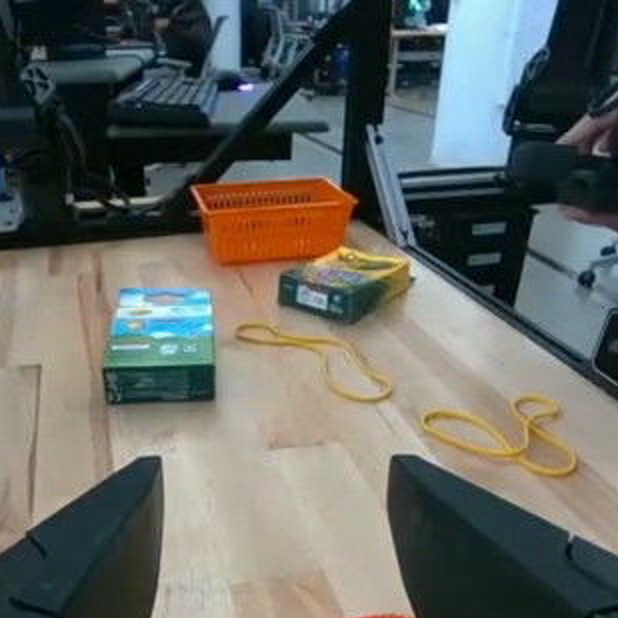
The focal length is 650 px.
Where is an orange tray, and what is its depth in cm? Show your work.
Location: (271, 219)
Edges: (202, 224), (348, 216)
Apparent size = sqrt((348 - 202)^2 + (224 - 216)^2) = 146 px
Actual size: about 14.9 cm
Distance from the camera = focal length * actual size / apparent size = 650 * 14.9 / 146 = 66.3 cm
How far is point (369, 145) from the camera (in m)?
0.736
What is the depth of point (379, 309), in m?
0.549
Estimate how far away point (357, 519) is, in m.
0.323
